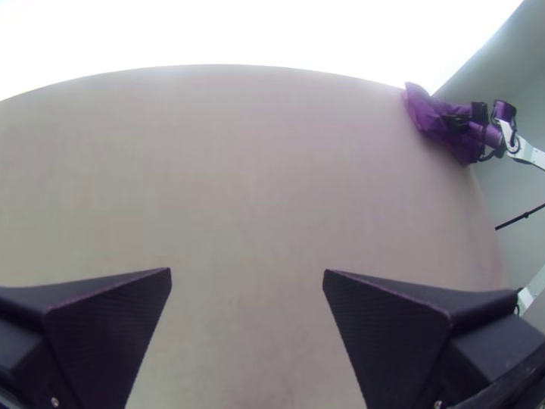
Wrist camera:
Tell me the depth offset from point <79, 164> to point <191, 92>.
1: 0.02 m 2: 0.11 m 3: 0.05 m 4: 0.01 m
-> 2: 0.11 m
Need the farther of point <177, 71> and point <189, 14> from the camera.
1: point <177, 71> 2: point <189, 14>
-> 2: point <189, 14>
Where along the depth axis is point <180, 123>, counting from the camera?
1: 0.55 m 2: 0.35 m
-> 2: 0.35 m
How far off is point <143, 282> from whoever took this picture?
1: 0.15 m 2: 0.04 m 3: 0.08 m 4: 0.29 m
-> 3: 0.08 m
In this photo, does point <73, 87> lie less than 0.5 m from the point the shot was taken from?
1: Yes 2: No
-> 1: Yes
